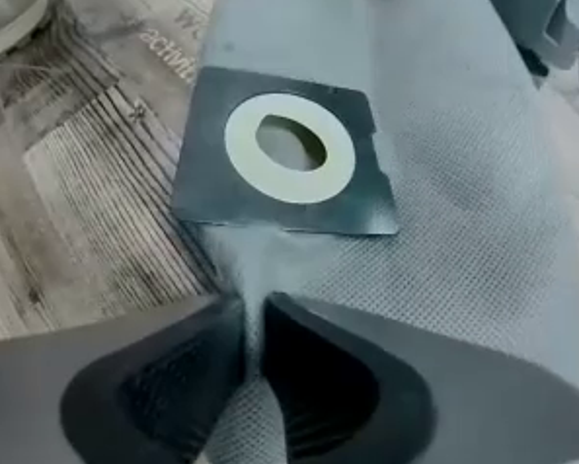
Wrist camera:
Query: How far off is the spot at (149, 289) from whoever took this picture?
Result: The spot at (149, 289) sits about 16.2 cm away.
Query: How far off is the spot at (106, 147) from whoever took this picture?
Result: The spot at (106, 147) sits about 16.8 cm away.
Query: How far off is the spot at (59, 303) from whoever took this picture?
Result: The spot at (59, 303) sits about 15.5 cm away.
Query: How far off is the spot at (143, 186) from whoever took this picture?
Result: The spot at (143, 186) sits about 16.8 cm away.
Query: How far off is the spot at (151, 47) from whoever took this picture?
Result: The spot at (151, 47) sits about 18.2 cm away.
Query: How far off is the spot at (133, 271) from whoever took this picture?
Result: The spot at (133, 271) sits about 16.2 cm away.
